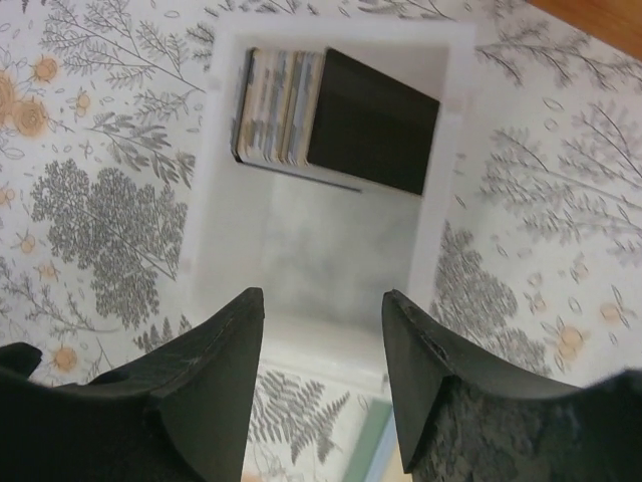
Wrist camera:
Who is nearer to the camera, the spot at pixel (446, 115) or the spot at pixel (178, 80)? In the comparison between the spot at pixel (446, 115) and the spot at pixel (178, 80), the closer to the camera is the spot at pixel (446, 115).
Tell me the distance from the viewpoint to the spot at pixel (606, 433). [millimetres] The distance from the camera to the spot at pixel (606, 433) is 36 mm.
Is the spot at pixel (282, 222) more in the foreground than the spot at pixel (82, 370)? Yes
